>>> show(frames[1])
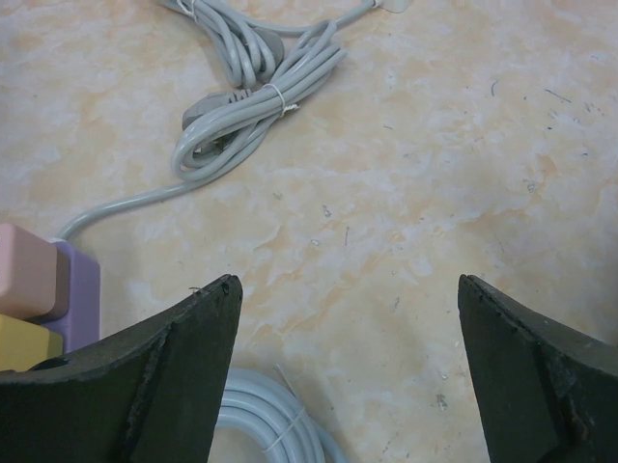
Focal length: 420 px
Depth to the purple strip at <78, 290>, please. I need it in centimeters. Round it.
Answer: 26 cm
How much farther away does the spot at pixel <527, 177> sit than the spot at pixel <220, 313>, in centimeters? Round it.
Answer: 17 cm
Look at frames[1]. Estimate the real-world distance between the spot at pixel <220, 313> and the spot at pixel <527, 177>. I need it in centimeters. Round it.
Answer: 27 cm
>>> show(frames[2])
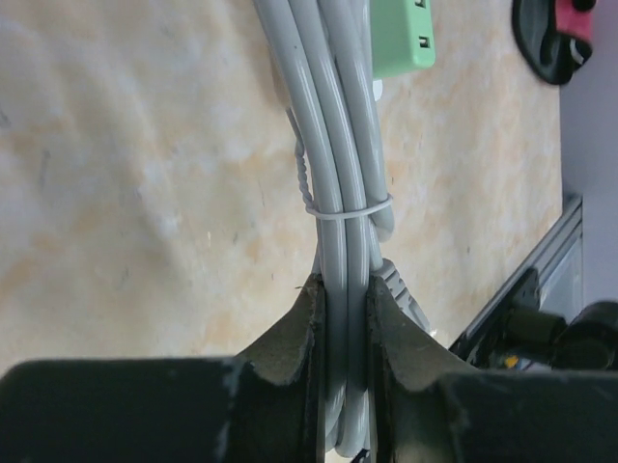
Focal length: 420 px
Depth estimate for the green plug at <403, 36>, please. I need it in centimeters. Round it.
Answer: 18 cm
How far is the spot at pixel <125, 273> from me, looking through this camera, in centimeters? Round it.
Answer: 21 cm
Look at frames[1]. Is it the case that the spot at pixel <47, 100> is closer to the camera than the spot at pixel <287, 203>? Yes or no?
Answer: no
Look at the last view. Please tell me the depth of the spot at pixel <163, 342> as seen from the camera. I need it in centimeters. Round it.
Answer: 22 cm
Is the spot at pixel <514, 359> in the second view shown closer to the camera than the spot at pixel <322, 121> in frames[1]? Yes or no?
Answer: no
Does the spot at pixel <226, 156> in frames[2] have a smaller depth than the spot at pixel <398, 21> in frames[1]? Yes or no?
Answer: yes
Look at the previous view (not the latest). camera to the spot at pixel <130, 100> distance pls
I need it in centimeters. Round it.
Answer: 36 cm
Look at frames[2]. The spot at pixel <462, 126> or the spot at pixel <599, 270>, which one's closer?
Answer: the spot at pixel <462, 126>
